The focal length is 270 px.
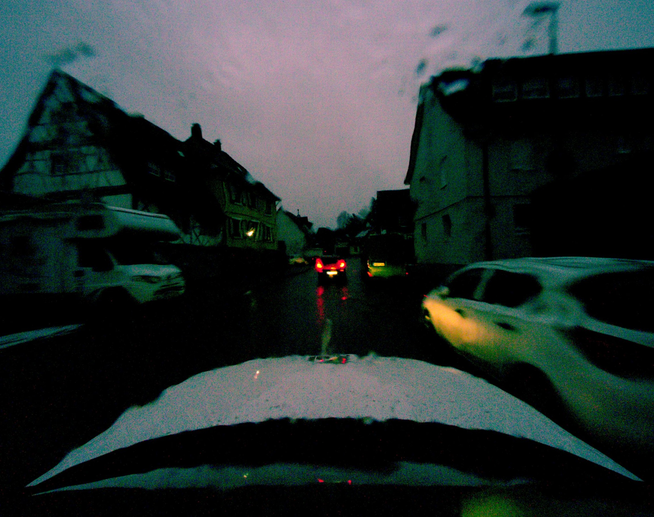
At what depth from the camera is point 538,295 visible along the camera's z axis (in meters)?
2.32

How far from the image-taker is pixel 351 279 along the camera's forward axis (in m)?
15.2

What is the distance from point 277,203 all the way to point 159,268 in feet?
74.9

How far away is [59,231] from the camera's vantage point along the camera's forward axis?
6.98 meters

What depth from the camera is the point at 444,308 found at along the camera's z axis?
3.93m

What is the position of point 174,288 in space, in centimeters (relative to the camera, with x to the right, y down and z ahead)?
(-444, 86, 798)

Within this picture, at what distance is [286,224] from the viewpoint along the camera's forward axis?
47.2 meters

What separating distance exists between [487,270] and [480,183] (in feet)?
30.4

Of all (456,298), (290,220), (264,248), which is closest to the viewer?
(456,298)

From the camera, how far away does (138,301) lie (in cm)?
701

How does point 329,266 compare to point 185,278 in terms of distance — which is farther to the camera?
point 329,266

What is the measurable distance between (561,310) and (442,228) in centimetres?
1233

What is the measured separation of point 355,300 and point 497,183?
748 centimetres

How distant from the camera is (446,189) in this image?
506 inches

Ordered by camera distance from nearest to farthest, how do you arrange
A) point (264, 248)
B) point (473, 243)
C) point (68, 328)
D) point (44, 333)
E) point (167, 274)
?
point (44, 333) < point (68, 328) < point (167, 274) < point (473, 243) < point (264, 248)

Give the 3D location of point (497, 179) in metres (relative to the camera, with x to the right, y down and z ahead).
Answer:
(6.73, -3.11, 10.81)

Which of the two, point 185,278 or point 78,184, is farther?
point 78,184

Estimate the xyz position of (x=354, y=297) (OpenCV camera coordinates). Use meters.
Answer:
(0.95, 1.34, 9.59)

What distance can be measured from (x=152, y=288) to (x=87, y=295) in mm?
1590

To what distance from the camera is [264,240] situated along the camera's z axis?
27117 millimetres

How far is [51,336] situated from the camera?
5.22 metres

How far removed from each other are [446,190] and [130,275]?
12.7 meters
